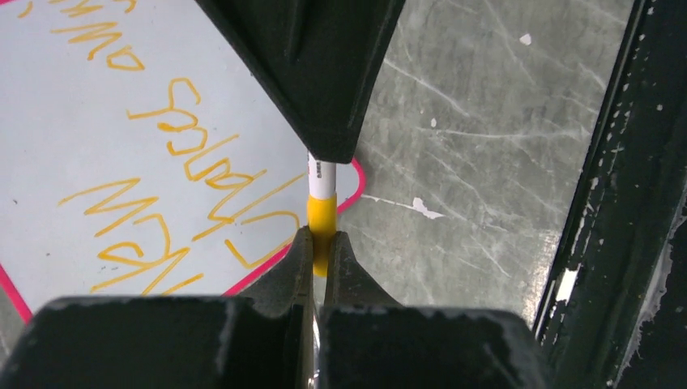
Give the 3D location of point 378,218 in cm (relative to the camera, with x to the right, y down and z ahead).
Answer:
(3.7, 2.2, 35.5)

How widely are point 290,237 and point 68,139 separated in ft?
0.67

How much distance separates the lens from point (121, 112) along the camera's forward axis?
30.8 centimetres

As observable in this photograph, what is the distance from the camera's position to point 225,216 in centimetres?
29.6

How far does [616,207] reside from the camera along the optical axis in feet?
0.97

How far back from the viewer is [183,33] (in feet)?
1.13

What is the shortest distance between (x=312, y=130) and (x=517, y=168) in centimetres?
26.9

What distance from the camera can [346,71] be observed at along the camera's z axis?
0.10 metres

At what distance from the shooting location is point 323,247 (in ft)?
0.39

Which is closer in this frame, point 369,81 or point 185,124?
point 369,81

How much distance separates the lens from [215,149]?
0.31 m

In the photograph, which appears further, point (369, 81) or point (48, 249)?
point (48, 249)

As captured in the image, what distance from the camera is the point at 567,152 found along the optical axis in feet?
1.00

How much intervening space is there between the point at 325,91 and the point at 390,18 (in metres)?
0.03

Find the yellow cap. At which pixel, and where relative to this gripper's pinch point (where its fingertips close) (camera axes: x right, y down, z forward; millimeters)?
(322, 215), offset (-2, -10, -14)

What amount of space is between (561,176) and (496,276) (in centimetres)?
10.7

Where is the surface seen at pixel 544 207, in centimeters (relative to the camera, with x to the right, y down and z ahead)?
(18.1, 1.0, 31.2)

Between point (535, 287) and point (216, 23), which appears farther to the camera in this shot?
point (535, 287)
